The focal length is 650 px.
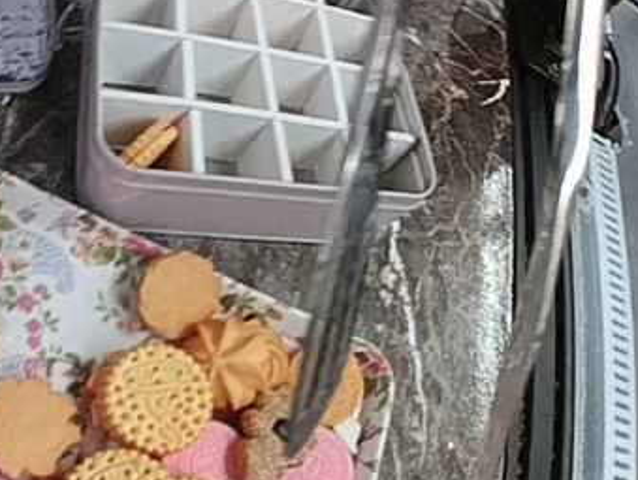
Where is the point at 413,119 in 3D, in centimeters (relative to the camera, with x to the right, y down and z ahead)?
(5.5, -6.9, 36.8)

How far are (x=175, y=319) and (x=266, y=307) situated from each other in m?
0.048

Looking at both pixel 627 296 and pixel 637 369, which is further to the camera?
pixel 627 296

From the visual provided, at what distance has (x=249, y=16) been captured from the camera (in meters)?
0.353

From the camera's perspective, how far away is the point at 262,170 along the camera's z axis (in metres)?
0.319

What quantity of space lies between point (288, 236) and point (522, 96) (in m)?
0.289

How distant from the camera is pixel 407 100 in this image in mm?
375

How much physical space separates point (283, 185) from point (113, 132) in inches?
3.34

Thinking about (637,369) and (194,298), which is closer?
(194,298)

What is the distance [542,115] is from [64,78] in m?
0.389

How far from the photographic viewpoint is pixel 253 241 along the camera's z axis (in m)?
0.347

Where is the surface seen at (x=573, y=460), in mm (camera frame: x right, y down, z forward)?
(167, 143, 385)

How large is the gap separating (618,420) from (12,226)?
0.405 m

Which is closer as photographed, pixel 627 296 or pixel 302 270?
pixel 302 270

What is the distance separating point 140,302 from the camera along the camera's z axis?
28.2 cm

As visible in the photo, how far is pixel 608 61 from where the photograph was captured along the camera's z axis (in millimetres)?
611

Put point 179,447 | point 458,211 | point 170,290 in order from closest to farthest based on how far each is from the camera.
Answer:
point 179,447, point 170,290, point 458,211

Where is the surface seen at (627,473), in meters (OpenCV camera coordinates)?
(0.218, 0.162, 0.399)

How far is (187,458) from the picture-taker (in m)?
0.263

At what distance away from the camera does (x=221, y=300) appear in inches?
12.30

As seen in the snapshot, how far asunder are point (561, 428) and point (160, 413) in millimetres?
269

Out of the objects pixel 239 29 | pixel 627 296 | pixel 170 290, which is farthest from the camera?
pixel 627 296

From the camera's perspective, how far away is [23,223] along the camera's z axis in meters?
0.288
